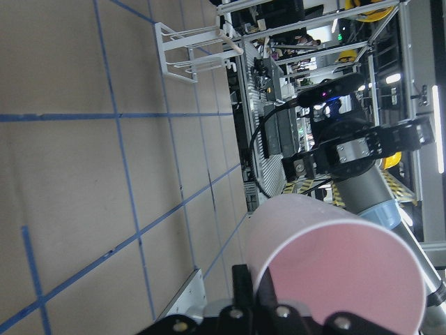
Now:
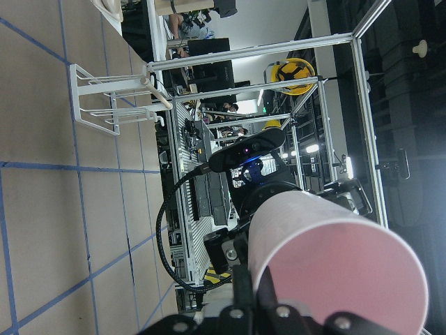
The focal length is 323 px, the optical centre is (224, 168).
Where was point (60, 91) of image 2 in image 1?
[150, 49]
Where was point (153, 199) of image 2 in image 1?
[228, 139]
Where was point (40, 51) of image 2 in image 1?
[132, 16]
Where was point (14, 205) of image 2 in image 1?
[129, 147]
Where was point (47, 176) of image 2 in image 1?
[147, 123]
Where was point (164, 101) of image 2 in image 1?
[236, 48]
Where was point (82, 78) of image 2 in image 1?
[166, 34]
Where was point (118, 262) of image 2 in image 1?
[203, 192]
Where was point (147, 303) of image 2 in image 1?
[226, 227]
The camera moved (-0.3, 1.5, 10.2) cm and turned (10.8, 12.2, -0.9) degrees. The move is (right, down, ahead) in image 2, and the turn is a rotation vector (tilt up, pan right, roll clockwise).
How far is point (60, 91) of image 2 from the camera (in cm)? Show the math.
In image 1: (150, 49)
Lens distortion: small
With the camera's turn undone = (150, 49) rotated by (-10.8, -12.2, 0.9) degrees = (80, 107)
Disparity in x = 80 - 60 = 20 px
Pixels from centre = 80 - 224 = -144 px
Depth = (focal length * move right - pixels from centre * move ahead) / disparity = (323 * (-0.3) - (-144) * 10.2) / 20 = (-96.9 - (-1468.8)) / 20 = 1371.9 / 20 = 68.6 cm
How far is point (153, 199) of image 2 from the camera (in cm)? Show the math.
In image 1: (228, 139)
Lens distortion: small
With the camera's turn undone = (228, 139) rotated by (-10.8, -12.2, 0.9) degrees = (158, 200)
Disparity in x = 158 - 153 = 5 px, too small to triangulate
Depth by eye: about 127.5 cm
